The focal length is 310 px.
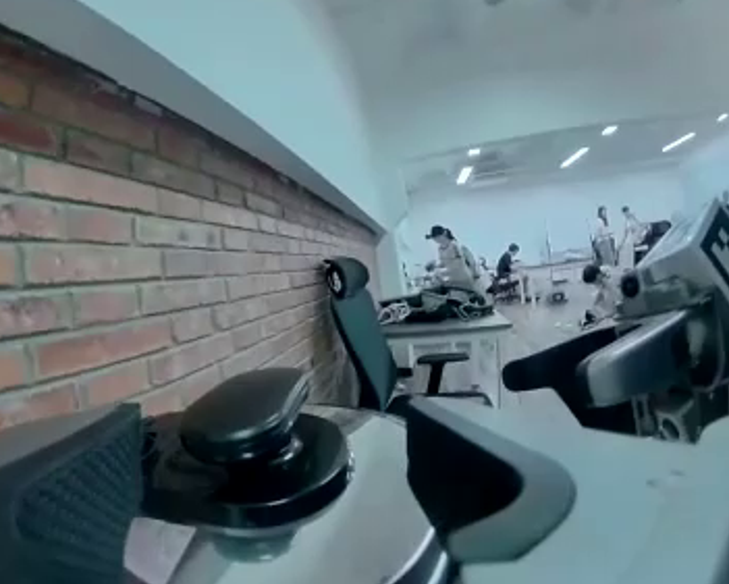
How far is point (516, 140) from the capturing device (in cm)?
259.4

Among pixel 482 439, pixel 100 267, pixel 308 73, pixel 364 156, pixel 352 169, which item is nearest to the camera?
pixel 482 439

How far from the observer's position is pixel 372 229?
2.727 meters

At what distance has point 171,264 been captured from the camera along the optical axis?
1.576 ft

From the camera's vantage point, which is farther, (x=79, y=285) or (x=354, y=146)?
(x=354, y=146)

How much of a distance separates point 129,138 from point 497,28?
130.10 inches

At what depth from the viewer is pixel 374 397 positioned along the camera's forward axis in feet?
3.879

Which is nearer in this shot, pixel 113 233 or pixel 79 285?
pixel 79 285

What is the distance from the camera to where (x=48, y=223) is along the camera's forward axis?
25.5 cm

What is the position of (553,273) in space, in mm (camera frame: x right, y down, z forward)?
(3144, -244, 5128)

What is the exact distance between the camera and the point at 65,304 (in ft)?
0.919

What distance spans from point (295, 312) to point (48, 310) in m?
0.769

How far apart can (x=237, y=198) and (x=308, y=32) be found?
998 mm

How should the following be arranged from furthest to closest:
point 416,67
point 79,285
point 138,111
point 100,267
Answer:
point 416,67 → point 138,111 → point 100,267 → point 79,285

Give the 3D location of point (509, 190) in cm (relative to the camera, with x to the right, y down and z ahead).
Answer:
(246.8, -161.0, 508.0)

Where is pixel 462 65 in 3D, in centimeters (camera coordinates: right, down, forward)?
(100.3, -200.8, 250.2)

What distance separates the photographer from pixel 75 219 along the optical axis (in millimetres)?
295

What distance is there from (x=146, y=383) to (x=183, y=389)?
0.292 ft

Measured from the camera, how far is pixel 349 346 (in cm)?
114.2

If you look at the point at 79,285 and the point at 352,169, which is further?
the point at 352,169

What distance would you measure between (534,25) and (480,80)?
30.55 inches

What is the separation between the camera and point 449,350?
65.93 inches

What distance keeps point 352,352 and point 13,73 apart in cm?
115.5
